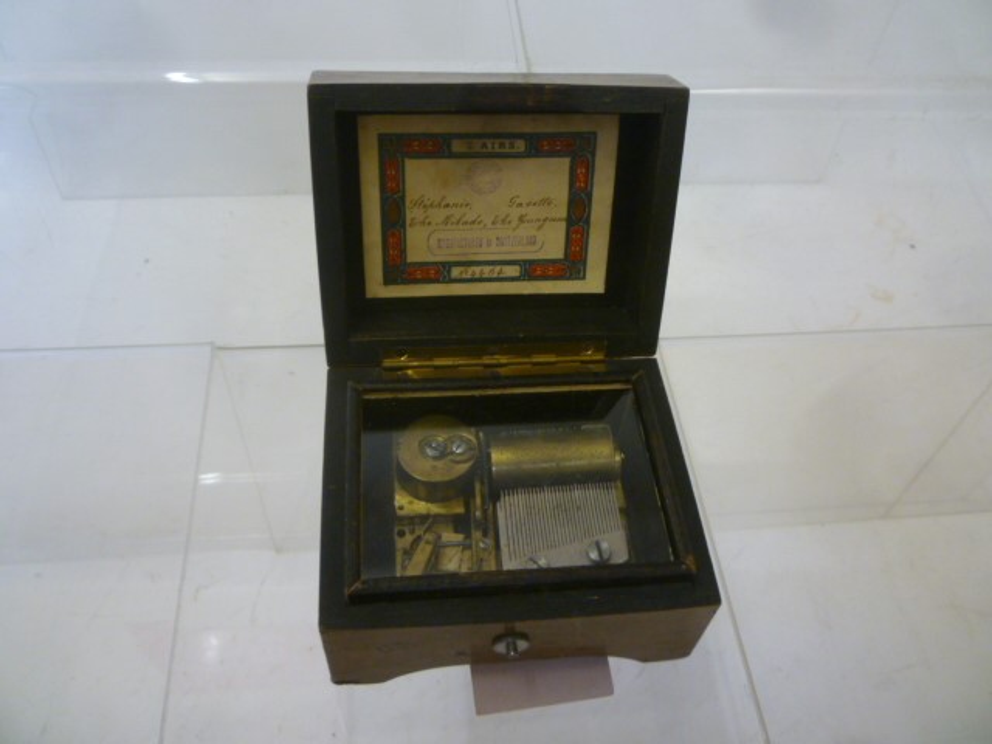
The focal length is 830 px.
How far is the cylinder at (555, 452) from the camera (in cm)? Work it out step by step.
Endpoints: (489, 461), (620, 452)
Actual span: about 4.6 cm
Apparent span = sqrt((620 - 489)^2 + (461 - 452)^2) = 131 px
Distance from the camera = focal length * actual span / apparent span = 830 * 4.6 / 131 = 29.1 cm
